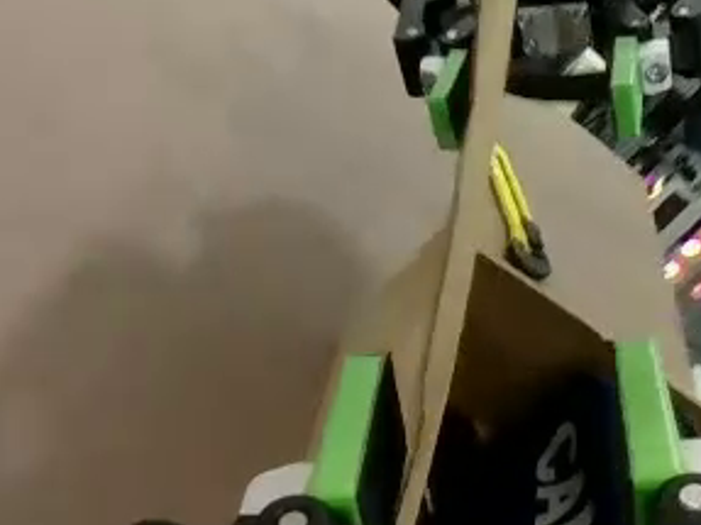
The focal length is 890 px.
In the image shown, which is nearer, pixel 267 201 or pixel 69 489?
pixel 69 489

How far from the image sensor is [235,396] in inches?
14.10

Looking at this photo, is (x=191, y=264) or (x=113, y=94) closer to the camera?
(x=191, y=264)

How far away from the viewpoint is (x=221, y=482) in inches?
12.80

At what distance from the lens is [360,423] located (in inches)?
5.36

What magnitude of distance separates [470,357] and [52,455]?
7.76 inches

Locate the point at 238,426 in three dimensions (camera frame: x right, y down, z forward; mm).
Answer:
(-46, 65, 349)

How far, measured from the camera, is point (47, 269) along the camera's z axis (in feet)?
1.114

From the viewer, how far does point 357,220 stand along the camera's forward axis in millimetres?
501

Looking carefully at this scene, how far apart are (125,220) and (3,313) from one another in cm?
8.6

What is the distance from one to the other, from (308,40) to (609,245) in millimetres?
296

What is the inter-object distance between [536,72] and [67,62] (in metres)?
0.235

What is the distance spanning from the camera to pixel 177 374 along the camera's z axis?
34.7cm

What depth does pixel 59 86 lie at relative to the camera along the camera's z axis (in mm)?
415

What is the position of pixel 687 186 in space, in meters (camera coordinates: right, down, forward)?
(1.019, -0.219, 2.549)

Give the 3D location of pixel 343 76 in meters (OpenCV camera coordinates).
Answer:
(-0.007, -0.129, 0.612)

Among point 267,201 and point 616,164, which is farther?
point 616,164

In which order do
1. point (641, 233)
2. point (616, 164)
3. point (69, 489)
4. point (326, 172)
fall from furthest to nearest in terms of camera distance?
point (616, 164), point (641, 233), point (326, 172), point (69, 489)

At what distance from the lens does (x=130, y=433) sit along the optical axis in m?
0.315

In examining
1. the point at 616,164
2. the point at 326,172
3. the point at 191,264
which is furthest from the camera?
the point at 616,164

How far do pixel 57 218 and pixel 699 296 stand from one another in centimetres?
258.9

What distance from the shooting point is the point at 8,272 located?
1.072 ft

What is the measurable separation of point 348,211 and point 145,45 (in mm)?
149
